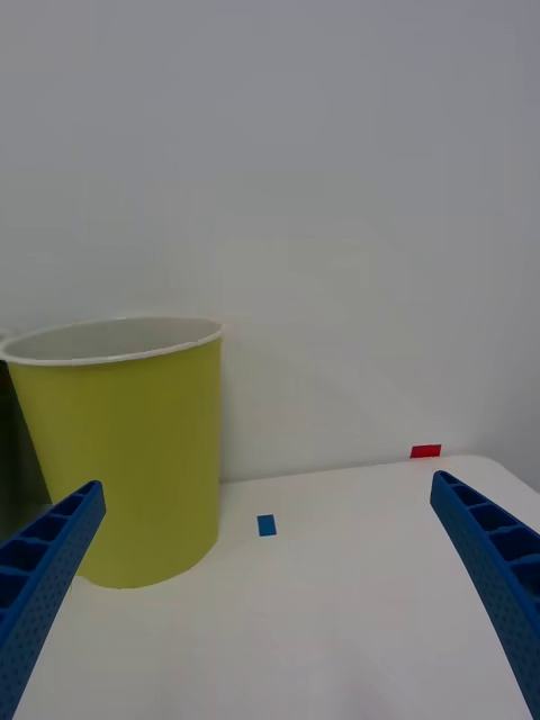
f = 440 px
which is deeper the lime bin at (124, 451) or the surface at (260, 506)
The surface at (260, 506).
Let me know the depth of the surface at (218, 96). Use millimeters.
About 463 mm.
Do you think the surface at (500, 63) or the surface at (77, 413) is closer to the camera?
The surface at (77, 413).
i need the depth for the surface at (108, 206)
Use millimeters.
About 480 mm.
